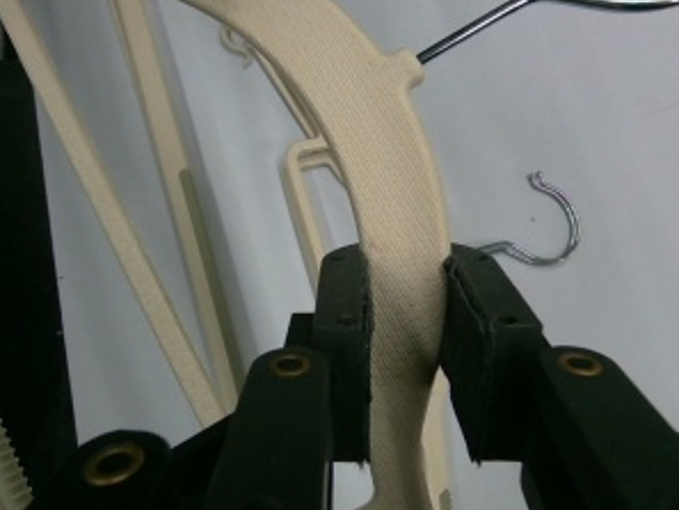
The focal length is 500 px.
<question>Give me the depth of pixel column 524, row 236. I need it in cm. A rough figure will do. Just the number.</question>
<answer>27</answer>
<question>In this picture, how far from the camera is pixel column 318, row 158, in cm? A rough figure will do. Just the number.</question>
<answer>26</answer>
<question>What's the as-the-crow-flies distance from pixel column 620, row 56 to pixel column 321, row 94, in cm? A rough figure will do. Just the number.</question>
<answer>31</answer>
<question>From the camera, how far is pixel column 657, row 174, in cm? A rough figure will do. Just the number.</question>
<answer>29</answer>
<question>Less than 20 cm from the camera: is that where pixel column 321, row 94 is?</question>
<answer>yes</answer>
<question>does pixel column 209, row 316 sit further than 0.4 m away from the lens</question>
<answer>no</answer>
